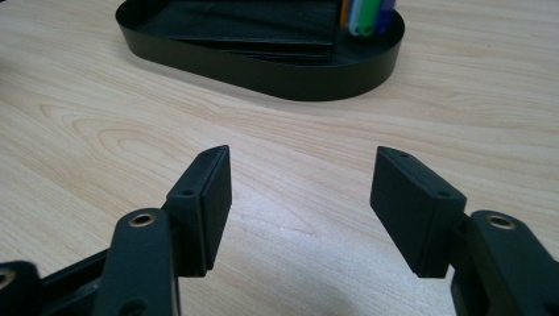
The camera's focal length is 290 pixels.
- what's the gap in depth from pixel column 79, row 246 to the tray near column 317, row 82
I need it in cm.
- 6.1cm.
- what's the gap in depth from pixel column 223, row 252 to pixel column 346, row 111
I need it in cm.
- 7.1cm.
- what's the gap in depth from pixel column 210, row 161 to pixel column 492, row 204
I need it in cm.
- 6.2cm.
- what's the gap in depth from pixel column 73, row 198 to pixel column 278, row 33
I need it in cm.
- 8.9cm.
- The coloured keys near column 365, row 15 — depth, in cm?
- 25.3cm.
